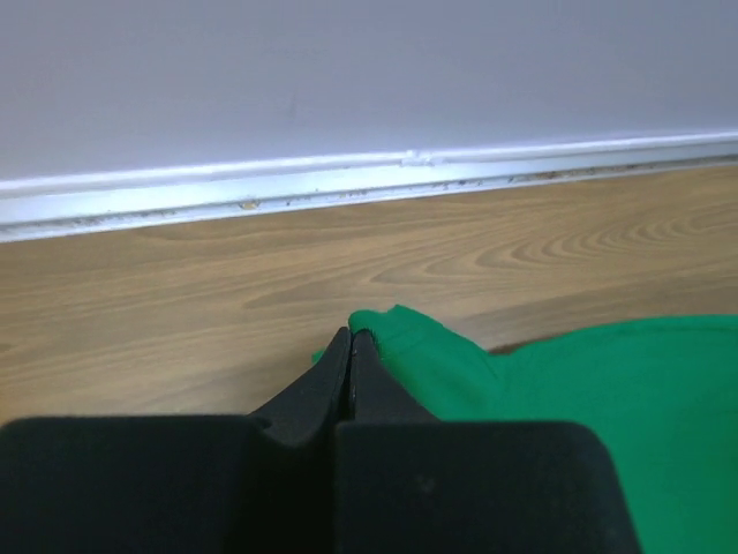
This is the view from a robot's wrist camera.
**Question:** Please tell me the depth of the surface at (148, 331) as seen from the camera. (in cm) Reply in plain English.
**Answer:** The range from the camera to the surface at (148, 331) is 30.9 cm.

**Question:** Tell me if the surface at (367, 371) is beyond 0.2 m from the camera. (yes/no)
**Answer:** no

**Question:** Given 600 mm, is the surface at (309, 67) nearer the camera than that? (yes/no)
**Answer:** yes

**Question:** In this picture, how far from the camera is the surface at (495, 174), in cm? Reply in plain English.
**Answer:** Along the camera's viewing axis, the surface at (495, 174) is 43.2 cm out.

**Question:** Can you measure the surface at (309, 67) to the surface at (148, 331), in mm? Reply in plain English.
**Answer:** Taking depth into account, the surface at (309, 67) and the surface at (148, 331) are 207 mm apart.

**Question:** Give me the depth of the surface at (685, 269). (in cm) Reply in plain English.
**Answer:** The surface at (685, 269) has a depth from the camera of 42.9 cm.

